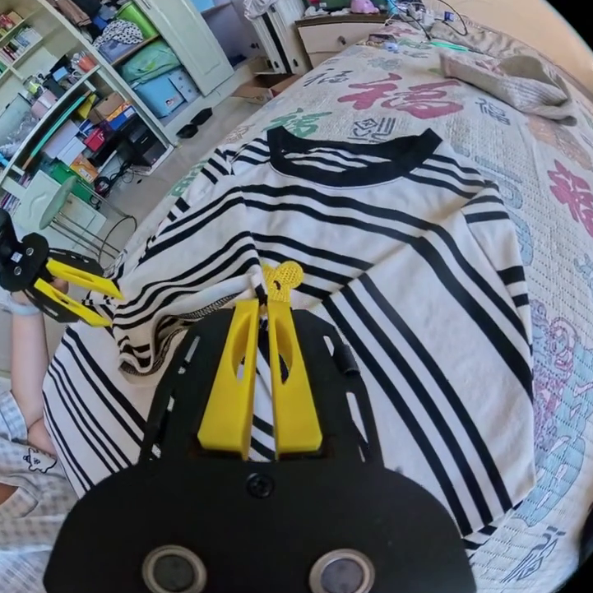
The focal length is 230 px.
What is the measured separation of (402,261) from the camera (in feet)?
0.581

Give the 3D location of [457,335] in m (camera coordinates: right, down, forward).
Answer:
(0.122, 0.028, 0.152)

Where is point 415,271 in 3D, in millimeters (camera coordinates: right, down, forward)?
(95, -20, 173)

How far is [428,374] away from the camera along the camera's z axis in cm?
14.7

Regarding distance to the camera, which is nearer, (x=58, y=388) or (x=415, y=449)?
(x=415, y=449)

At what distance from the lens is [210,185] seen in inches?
10.78

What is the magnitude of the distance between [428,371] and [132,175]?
2133 millimetres

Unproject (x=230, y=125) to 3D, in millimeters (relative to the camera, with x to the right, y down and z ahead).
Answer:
(-401, -1167, 1287)

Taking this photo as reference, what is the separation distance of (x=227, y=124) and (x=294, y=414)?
5.891 ft

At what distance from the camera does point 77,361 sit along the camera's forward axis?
0.741 ft

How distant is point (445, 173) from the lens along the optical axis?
0.622 ft

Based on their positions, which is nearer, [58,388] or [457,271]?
[457,271]

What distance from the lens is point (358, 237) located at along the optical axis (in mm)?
195

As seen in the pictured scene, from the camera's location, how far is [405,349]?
15.7cm

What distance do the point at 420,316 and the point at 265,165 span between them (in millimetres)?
242

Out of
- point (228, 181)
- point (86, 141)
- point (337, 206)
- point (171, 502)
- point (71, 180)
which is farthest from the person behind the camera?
point (86, 141)

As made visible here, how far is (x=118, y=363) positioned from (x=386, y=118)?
0.472 meters

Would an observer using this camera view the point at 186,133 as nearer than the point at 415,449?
No

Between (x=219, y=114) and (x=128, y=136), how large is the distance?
2.314ft

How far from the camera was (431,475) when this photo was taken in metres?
0.120

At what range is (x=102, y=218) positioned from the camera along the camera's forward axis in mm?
1255

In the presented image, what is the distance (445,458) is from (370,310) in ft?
0.406

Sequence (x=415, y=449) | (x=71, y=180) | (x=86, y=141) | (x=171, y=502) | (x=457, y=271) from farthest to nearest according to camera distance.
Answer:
(x=86, y=141) > (x=71, y=180) > (x=457, y=271) > (x=415, y=449) > (x=171, y=502)
